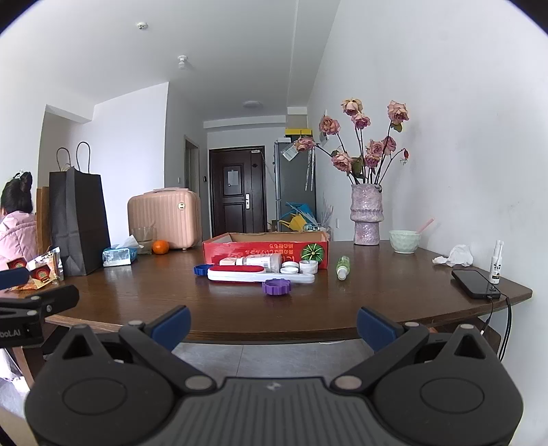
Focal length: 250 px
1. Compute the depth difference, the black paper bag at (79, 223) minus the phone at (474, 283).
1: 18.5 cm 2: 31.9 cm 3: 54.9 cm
1
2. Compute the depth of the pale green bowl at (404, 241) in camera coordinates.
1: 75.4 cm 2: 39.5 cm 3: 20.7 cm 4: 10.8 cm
1
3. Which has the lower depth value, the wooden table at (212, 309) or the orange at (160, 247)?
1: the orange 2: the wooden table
2
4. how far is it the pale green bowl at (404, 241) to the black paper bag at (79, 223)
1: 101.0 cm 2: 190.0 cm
1
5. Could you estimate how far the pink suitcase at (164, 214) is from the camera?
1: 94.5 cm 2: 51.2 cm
1
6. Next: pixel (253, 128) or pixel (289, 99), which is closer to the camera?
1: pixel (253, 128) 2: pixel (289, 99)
2
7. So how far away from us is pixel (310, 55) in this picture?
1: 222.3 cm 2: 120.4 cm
1
